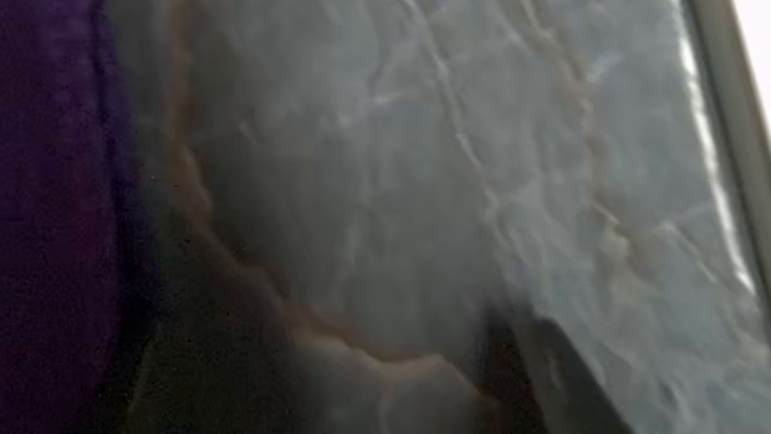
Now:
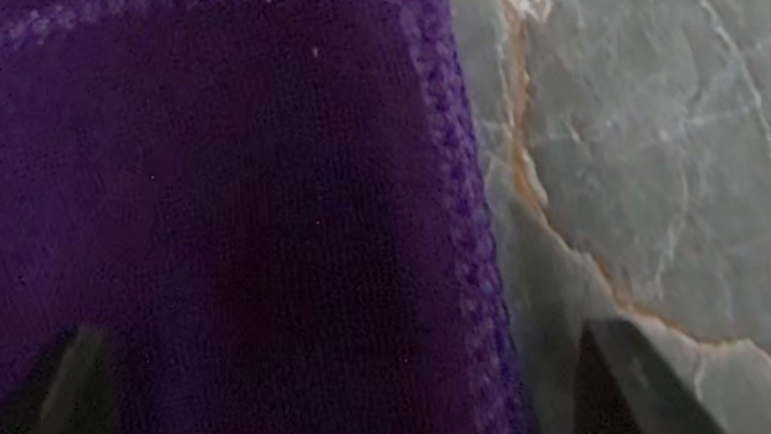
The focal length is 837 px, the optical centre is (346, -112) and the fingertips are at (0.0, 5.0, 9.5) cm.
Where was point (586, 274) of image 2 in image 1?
[262, 291]
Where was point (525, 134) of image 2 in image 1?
[186, 129]
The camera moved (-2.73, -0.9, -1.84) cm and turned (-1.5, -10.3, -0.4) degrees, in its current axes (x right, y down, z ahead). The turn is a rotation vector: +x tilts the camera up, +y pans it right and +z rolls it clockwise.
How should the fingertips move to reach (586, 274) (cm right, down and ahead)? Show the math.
In image 1: (262, 291)
Lens distortion: small
With the camera's turn undone = (262, 291) rotated by (1.5, 10.3, 0.4) degrees = (410, 263)
Disparity in x = 410 - 586 = -176 px
Pixels from centre = 410 - 346 = 64 px
Depth = (focal length × move right - pixels from centre × move ahead) / disparity = (837 × (-2.73) - 64 × (-1.84)) / (-176) = (-2285.01 - (-117.76)) / (-176) = -2167.25 / (-176) = 12.3 cm
Right of the camera ≈ 3.5 cm
Down from the camera ≈ 5.3 cm
From the fingertips = (right, down, depth) - fingertips = (3.5, 5.3, 12.3) - (0.0, 5.0, 9.5) = (3.5, 0.3, 2.8) cm
Between the fingers? no
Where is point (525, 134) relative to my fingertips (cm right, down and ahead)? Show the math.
In image 1: (186, 129)
Lens distortion: small
With the camera's turn undone = (186, 129) rotated by (1.5, 10.3, 0.4) degrees = (337, 101)
Disparity in x = 337 - 525 = -188 px
Pixels from centre = 337 - 346 = -9 px
Depth = (focal length × move right - pixels from centre × move ahead) / disparity = (837 × (-2.73) - (-9) × (-1.84)) / (-188) = (-2285.01 - 16.56) / (-188) = -2301.57 / (-188) = 12.2 cm
Right of the camera ≈ 2.6 cm
Down from the camera ≈ 3.4 cm
From the fingertips = (right, down, depth) - fingertips = (2.6, 3.4, 12.2) - (0.0, 5.0, 9.5) = (2.6, -1.6, 2.7) cm
Between the fingers? no
